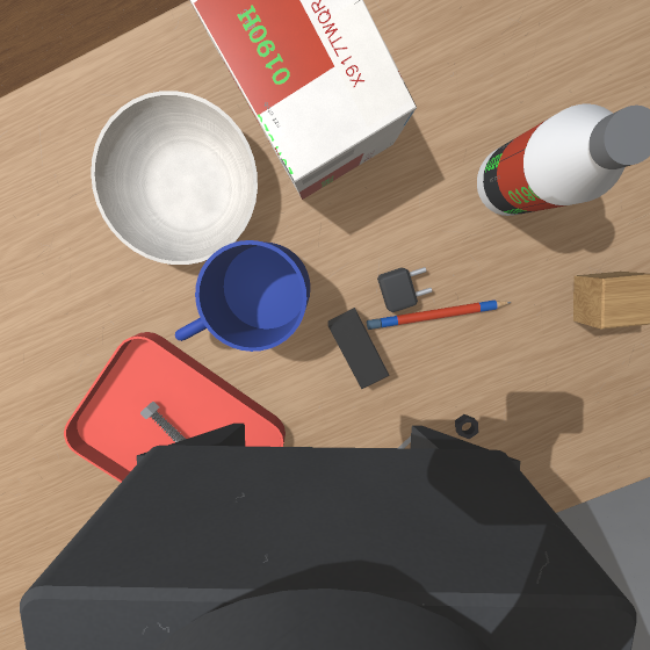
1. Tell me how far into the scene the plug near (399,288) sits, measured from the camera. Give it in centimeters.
35.8 cm.
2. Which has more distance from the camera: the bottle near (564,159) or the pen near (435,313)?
The pen.
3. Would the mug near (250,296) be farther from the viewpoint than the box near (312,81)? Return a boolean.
True
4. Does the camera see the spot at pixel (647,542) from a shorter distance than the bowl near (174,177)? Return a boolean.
False
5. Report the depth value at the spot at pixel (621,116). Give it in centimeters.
21.8 cm.
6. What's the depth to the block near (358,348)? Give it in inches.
14.2 in.
